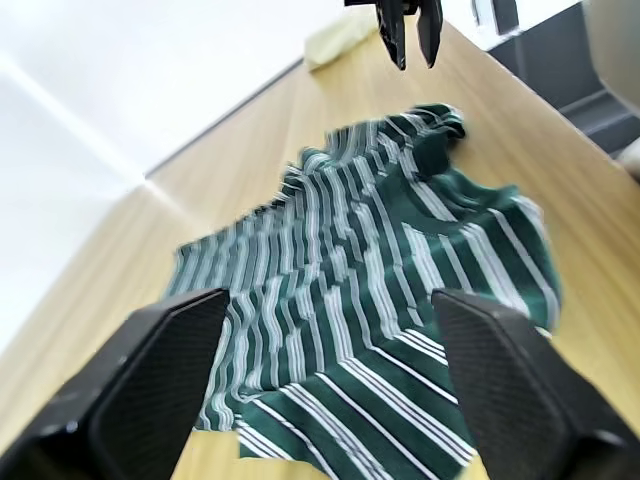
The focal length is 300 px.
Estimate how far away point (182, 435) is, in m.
0.071
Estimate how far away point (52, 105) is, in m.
0.743
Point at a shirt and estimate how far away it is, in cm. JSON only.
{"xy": [380, 260], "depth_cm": 23.1}
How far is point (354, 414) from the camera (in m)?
0.181
